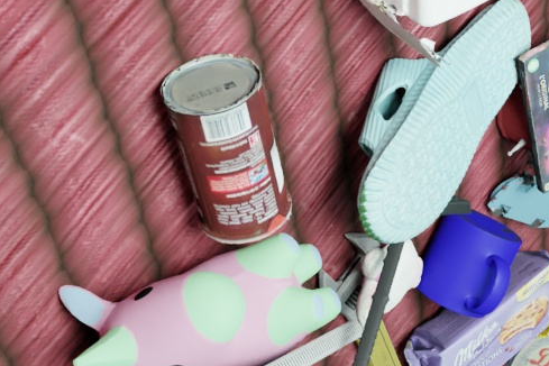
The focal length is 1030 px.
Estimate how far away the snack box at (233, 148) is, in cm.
73.5
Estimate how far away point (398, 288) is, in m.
0.917
